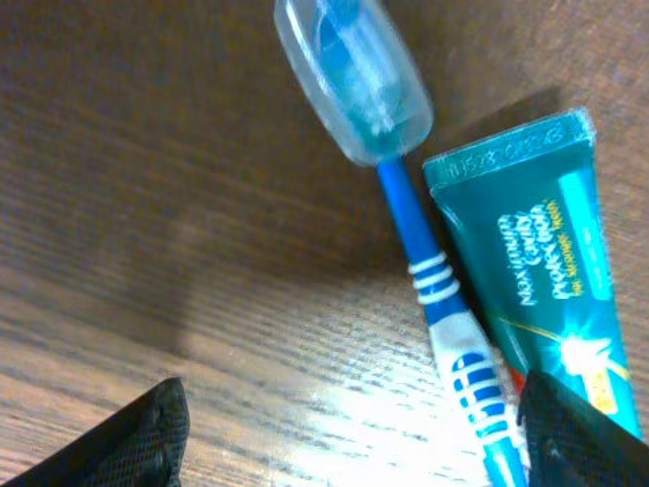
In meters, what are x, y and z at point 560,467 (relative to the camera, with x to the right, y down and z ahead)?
(0.043, 0.041, 0.078)

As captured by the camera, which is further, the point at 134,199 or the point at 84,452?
the point at 134,199

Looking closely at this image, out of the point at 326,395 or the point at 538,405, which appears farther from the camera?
the point at 326,395

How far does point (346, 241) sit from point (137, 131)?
0.053 meters

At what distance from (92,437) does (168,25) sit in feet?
0.265

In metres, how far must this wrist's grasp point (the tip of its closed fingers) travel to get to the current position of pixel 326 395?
0.017

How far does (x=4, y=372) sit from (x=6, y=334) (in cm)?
1.0

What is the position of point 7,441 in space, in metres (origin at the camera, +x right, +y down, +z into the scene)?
(-0.081, 0.051, 0.114)

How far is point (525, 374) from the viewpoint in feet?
0.319

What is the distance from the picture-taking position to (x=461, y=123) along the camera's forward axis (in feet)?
0.319

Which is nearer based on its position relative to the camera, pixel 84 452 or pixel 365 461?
pixel 84 452

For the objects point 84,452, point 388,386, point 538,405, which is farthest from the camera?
point 388,386

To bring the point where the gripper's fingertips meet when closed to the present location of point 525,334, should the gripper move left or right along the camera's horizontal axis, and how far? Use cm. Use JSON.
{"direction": "right", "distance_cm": 4.2}

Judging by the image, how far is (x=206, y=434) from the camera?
4.47 inches

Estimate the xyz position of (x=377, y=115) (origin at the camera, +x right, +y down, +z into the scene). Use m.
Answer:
(0.011, -0.025, 0.087)

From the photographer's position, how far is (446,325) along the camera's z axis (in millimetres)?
98

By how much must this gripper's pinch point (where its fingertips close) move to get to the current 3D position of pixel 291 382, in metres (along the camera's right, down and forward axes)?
(-0.011, 0.000, 0.016)

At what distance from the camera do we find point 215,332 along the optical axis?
0.108 m

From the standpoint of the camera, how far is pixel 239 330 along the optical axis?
10.8 cm

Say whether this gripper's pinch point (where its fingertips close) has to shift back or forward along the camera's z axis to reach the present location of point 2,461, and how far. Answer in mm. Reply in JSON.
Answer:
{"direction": "forward", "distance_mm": 21}

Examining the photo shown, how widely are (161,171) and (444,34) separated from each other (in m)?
0.069

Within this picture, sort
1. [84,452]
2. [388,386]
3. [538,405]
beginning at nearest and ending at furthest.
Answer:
[84,452] < [538,405] < [388,386]

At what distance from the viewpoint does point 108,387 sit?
0.364ft

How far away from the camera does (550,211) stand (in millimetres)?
90

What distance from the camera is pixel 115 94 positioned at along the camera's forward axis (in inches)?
3.81

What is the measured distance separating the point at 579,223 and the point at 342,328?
0.057 m
